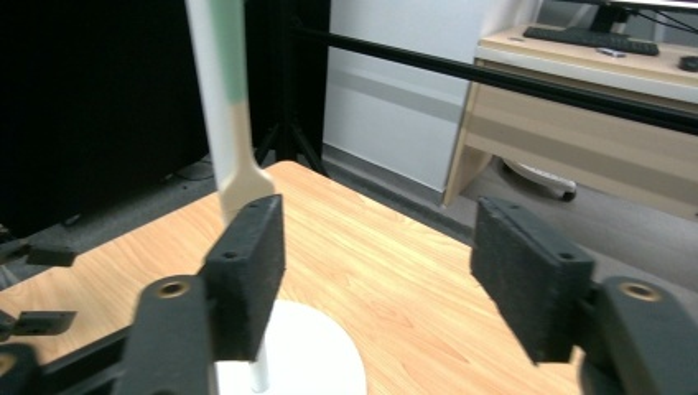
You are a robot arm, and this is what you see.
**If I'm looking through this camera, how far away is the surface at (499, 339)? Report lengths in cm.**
Approx. 41.8 cm

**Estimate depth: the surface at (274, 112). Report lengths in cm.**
Approx. 163.3 cm

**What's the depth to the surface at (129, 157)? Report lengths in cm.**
Approx. 136.6 cm

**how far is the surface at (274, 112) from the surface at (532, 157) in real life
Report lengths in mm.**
Approx. 1098 mm

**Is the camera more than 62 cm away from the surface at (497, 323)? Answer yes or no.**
No

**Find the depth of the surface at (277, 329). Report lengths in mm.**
Approx. 400 mm

